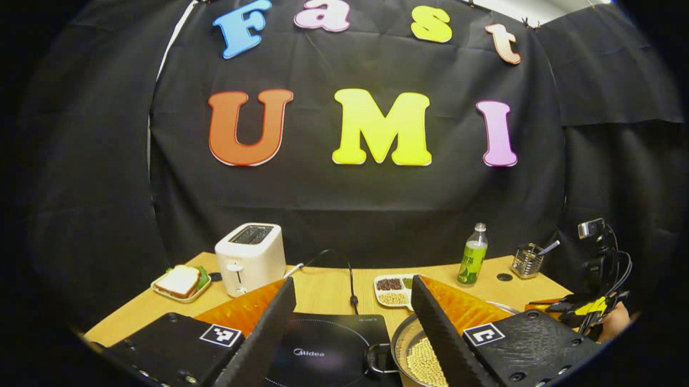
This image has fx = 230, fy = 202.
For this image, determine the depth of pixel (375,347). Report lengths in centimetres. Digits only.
27.5
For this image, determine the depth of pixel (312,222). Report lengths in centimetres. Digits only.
72.2
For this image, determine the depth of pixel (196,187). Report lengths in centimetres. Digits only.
68.6
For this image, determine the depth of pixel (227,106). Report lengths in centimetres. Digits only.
65.0
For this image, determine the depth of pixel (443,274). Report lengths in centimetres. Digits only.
59.3
